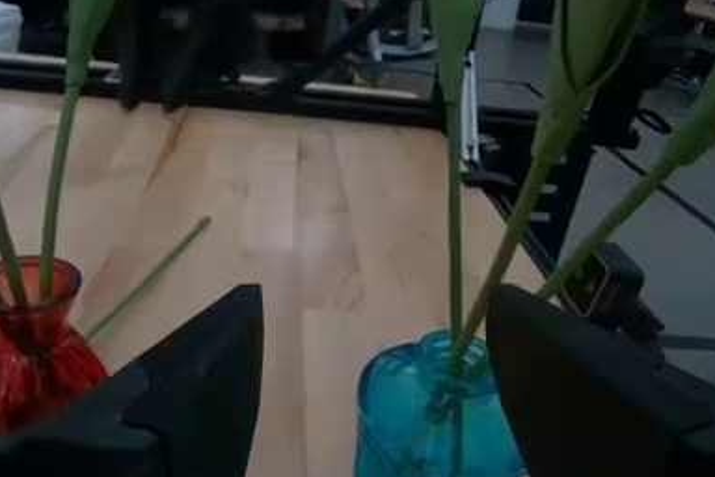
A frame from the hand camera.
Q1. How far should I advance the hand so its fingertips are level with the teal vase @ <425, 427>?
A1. 3.0 inches from the fingertips.

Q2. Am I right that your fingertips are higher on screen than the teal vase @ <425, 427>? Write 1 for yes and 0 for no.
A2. 1.

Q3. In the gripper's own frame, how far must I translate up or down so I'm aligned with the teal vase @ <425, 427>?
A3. It's 3.4 inches down.

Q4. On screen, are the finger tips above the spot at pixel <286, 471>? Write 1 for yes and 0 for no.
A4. 1.

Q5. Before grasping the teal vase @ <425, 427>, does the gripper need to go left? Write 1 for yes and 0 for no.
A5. 0

